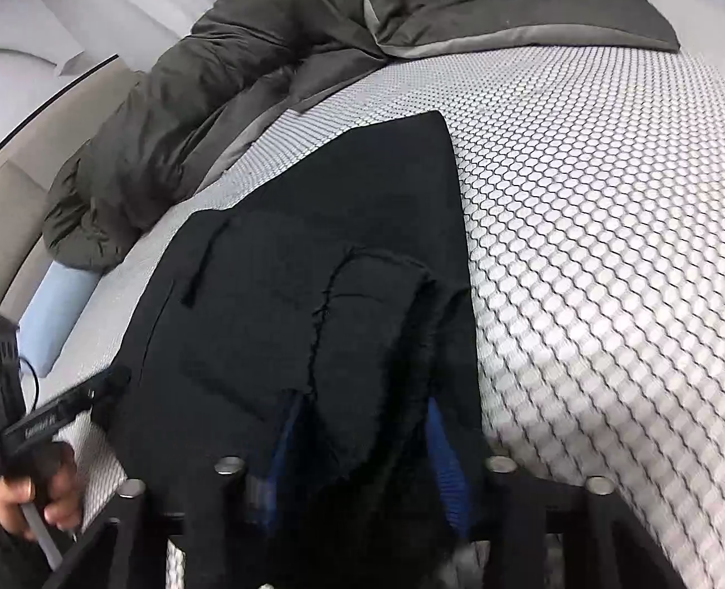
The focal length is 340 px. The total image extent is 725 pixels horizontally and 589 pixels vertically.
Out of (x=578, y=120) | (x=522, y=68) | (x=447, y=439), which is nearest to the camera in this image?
(x=447, y=439)

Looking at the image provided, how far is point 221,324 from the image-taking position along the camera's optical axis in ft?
0.595

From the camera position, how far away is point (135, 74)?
156.9cm

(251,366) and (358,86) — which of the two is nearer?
(251,366)

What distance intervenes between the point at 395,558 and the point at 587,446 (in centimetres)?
7.9

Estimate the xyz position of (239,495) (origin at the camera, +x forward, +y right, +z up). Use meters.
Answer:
(0.064, -0.028, -0.045)

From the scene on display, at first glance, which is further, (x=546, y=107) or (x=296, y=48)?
(x=296, y=48)

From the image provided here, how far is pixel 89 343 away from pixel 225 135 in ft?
1.576

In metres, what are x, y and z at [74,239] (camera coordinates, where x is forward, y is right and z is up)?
(0.656, -0.752, 0.157)

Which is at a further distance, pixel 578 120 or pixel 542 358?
pixel 578 120

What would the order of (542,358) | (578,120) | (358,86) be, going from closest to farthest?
(542,358), (578,120), (358,86)

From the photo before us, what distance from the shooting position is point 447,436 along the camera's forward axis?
0.084 m

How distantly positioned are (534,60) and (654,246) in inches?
11.57

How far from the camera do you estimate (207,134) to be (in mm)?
593

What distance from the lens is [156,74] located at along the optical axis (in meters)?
0.530

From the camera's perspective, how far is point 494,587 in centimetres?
4.0

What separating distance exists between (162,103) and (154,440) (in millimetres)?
675

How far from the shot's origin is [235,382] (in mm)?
155

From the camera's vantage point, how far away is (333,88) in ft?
1.738

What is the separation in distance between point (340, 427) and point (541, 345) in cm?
8.8

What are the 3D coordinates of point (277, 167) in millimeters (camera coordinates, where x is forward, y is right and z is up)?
(429, -113, 171)

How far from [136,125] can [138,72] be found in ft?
6.220

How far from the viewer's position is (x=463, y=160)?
23.1cm
